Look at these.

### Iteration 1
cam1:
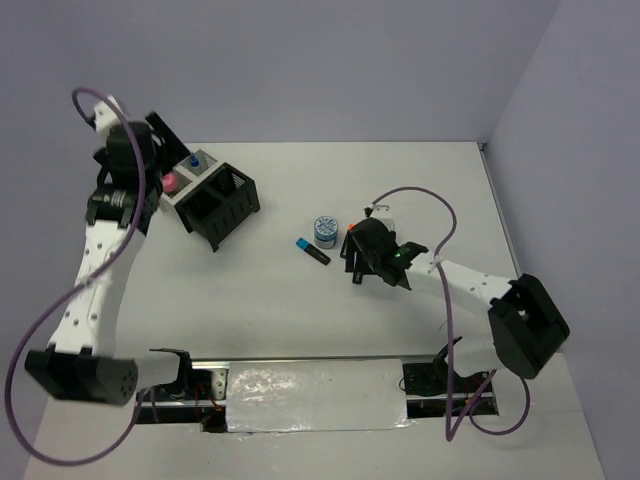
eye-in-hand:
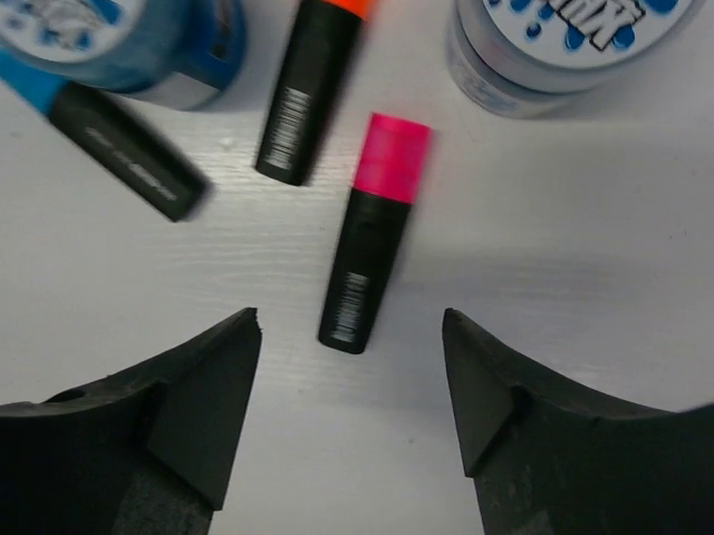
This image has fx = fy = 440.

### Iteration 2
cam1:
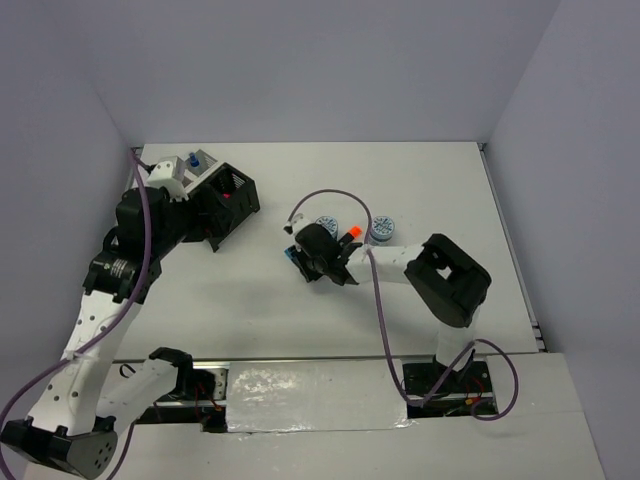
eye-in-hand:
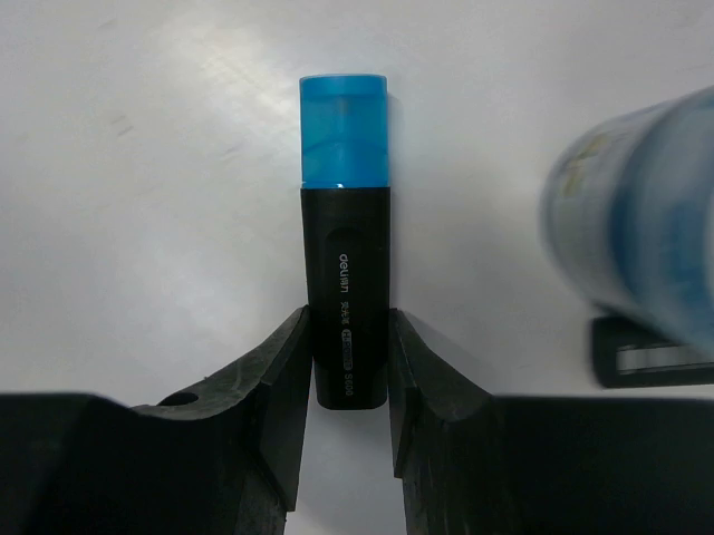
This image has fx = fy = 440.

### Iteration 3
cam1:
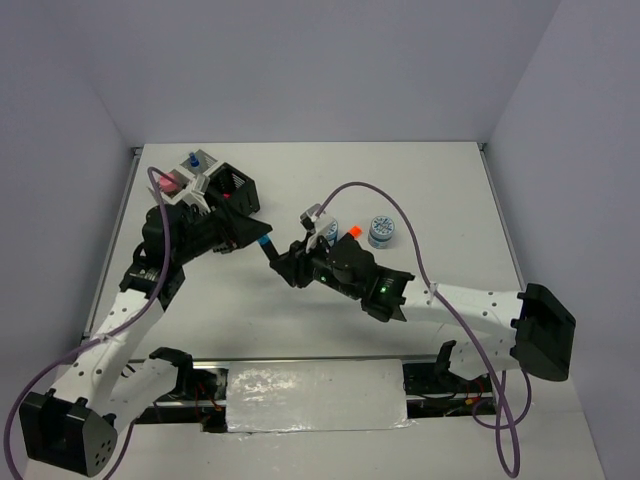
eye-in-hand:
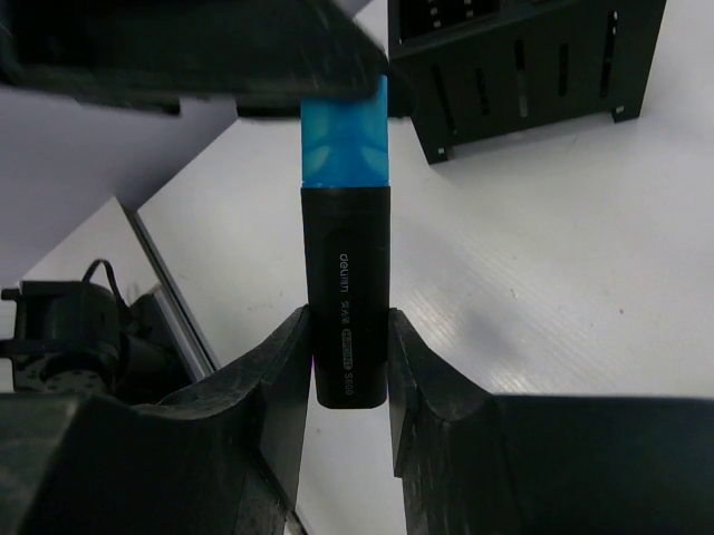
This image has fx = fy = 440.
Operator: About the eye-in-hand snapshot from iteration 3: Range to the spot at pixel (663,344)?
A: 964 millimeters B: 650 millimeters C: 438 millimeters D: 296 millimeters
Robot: D: 296 millimeters
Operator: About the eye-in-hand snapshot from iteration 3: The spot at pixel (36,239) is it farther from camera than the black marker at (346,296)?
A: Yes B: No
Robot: A: Yes
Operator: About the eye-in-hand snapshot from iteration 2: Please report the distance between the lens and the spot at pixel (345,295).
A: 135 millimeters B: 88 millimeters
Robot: A: 135 millimeters
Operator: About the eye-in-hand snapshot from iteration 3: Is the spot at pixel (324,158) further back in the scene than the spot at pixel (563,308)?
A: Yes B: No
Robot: B: No
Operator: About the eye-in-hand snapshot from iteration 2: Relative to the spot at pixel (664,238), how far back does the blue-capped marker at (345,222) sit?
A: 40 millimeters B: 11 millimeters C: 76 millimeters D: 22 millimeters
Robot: A: 40 millimeters
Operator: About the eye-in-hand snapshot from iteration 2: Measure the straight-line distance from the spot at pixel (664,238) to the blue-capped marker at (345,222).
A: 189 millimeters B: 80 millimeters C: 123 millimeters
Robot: B: 80 millimeters
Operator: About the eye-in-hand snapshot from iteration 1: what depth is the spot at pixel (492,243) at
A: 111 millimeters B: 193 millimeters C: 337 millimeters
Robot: B: 193 millimeters
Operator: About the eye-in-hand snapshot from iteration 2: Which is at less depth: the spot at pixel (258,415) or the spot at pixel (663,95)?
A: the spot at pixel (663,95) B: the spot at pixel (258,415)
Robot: B: the spot at pixel (258,415)
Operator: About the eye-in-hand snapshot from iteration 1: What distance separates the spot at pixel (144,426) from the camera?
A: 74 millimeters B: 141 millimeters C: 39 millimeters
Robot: A: 74 millimeters
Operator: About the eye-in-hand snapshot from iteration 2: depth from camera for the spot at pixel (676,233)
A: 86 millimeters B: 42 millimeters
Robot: A: 86 millimeters
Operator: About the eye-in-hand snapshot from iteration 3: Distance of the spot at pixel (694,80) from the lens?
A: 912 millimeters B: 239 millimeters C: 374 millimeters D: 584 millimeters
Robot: C: 374 millimeters
